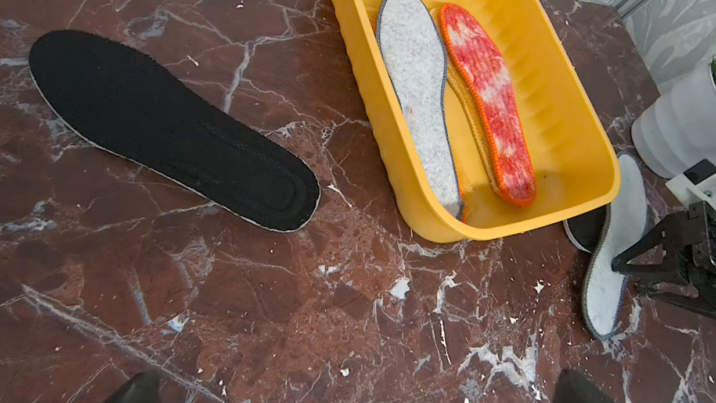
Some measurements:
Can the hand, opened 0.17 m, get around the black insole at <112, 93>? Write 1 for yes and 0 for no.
1

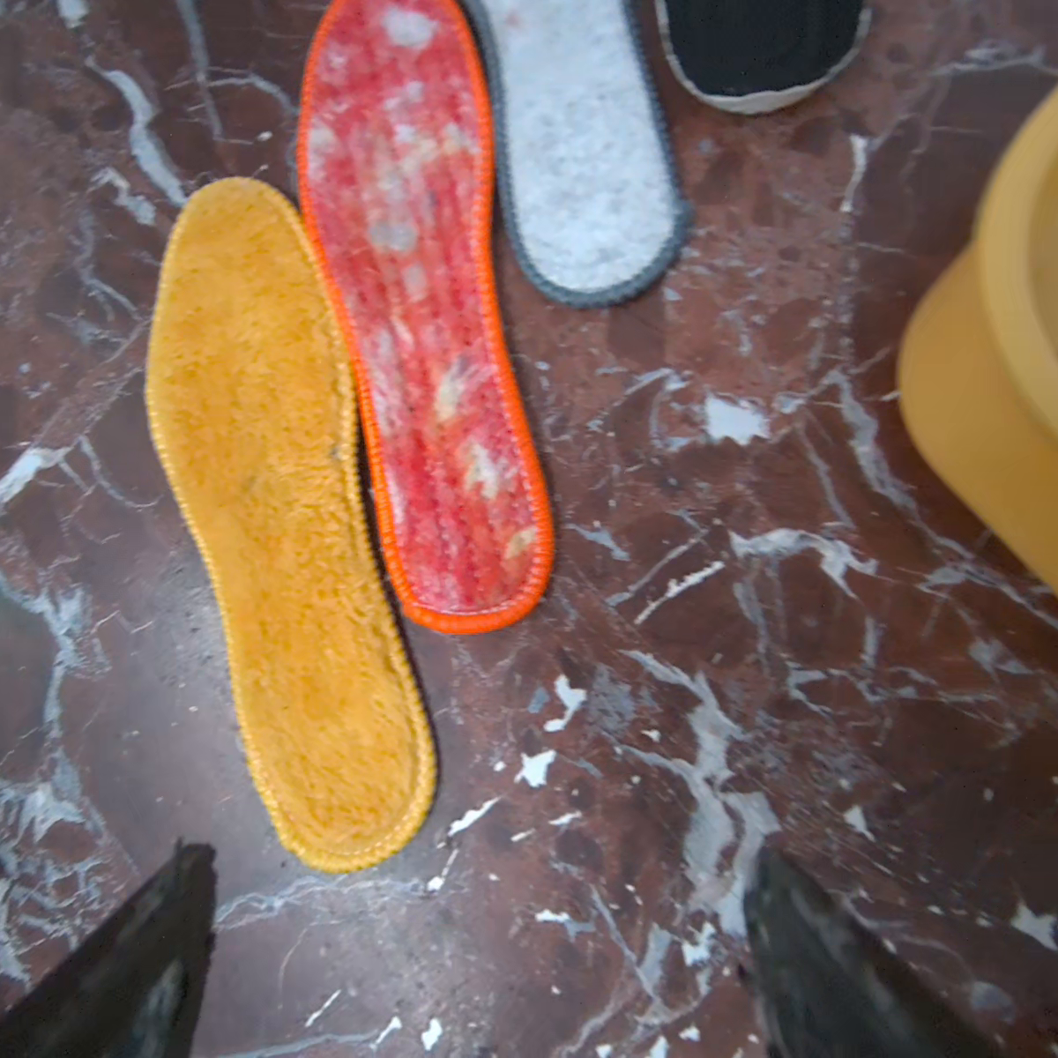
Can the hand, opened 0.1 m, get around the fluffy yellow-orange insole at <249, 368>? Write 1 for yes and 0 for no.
1

